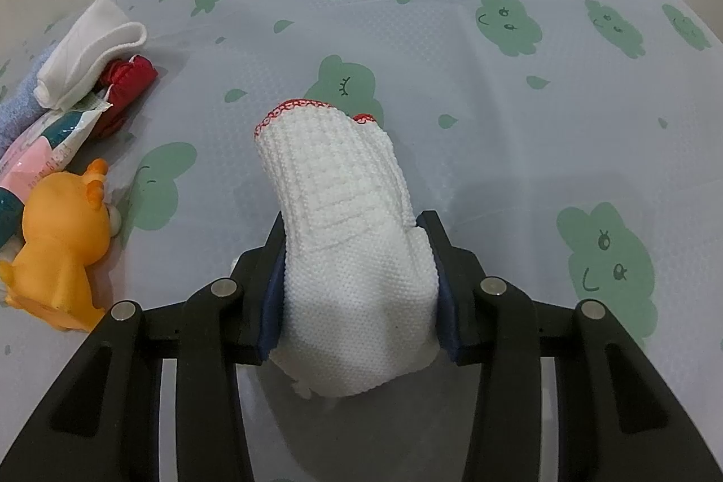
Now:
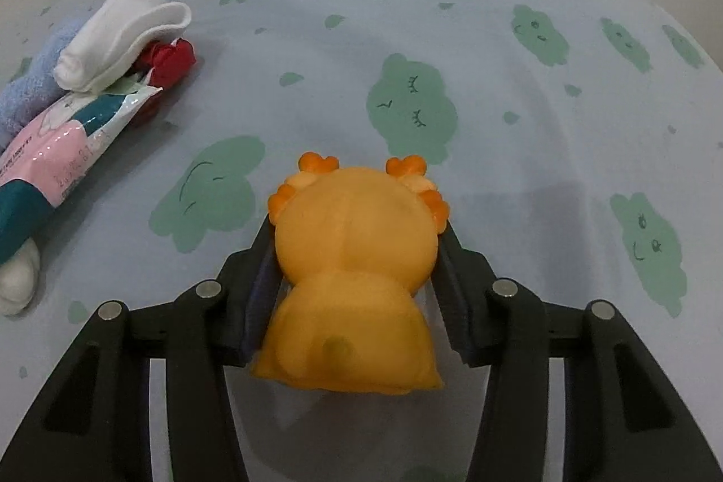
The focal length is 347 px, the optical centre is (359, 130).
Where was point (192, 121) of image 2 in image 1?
[147, 131]
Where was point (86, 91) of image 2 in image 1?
[57, 109]
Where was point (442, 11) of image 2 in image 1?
[399, 5]
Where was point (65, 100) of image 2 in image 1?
[44, 117]
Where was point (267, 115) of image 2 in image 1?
[206, 124]
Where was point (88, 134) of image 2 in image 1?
[52, 147]
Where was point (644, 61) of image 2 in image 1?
[635, 46]
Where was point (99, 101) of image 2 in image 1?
[64, 118]
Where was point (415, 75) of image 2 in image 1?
[347, 77]
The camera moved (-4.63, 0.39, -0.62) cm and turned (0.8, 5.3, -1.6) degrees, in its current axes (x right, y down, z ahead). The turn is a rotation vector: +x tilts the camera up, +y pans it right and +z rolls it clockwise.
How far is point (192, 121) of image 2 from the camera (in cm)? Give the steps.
In image 1: (147, 131)
Lens distortion: too large to triangulate
Estimated depth ≈ 15.6 cm
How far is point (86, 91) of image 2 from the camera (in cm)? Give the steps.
In image 1: (57, 109)
Lens distortion: too large to triangulate
Estimated depth ≈ 12.4 cm
